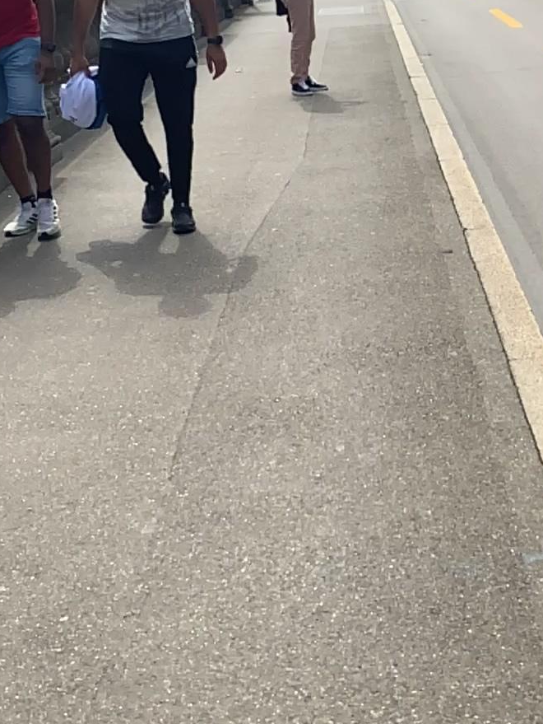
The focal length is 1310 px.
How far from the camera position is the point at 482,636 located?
2.79 m

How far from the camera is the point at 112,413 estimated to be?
431 centimetres

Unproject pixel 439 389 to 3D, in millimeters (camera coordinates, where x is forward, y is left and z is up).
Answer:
(4243, -543, -89)

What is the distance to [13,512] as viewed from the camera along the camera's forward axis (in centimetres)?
364

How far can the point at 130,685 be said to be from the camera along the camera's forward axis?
2.76 meters

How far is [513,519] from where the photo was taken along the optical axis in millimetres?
3310

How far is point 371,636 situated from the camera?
9.34 feet

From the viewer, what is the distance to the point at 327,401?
13.9 ft

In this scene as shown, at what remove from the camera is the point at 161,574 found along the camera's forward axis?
3.21 m

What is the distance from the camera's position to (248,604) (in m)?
3.03
